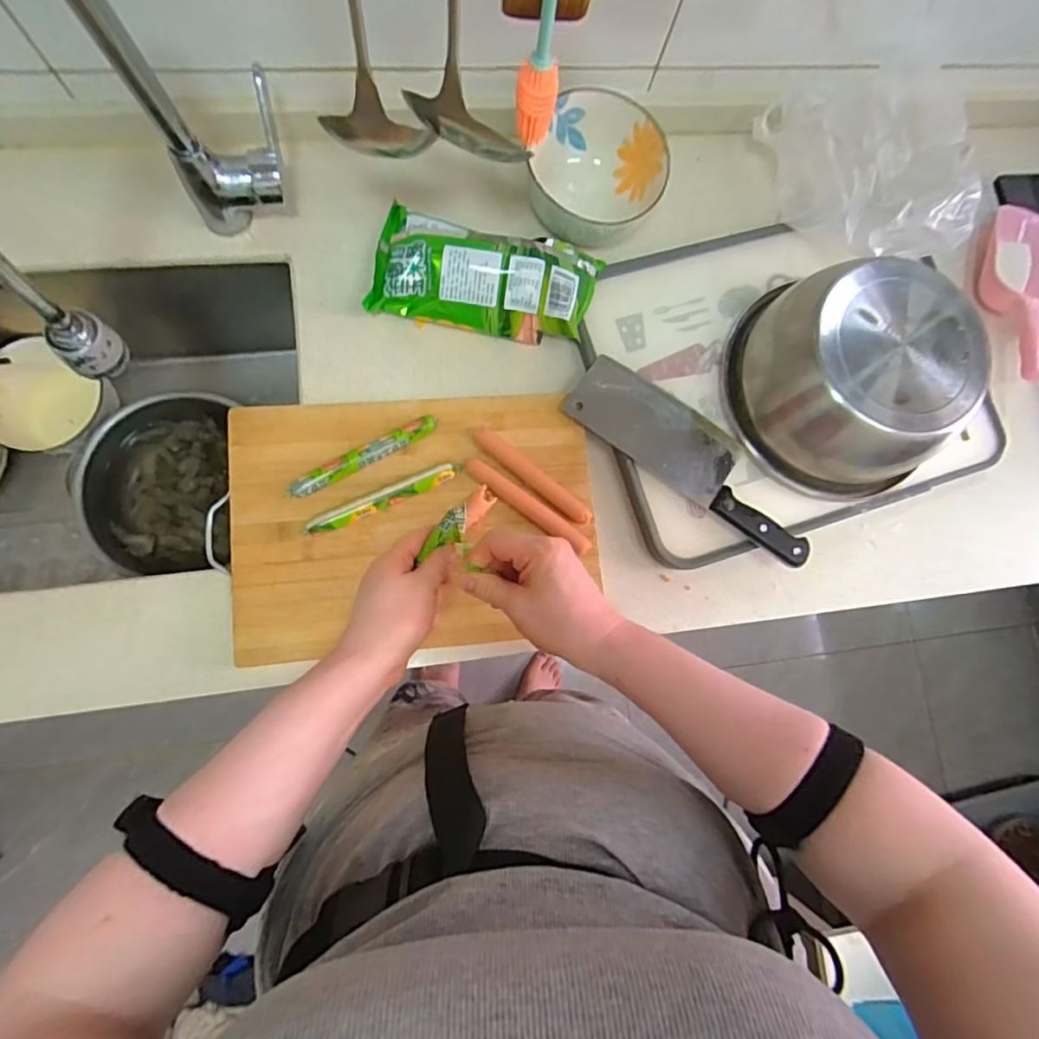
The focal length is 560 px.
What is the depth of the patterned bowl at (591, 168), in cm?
60.2
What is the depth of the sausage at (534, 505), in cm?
57.8
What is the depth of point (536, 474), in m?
0.571
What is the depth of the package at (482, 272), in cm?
59.5
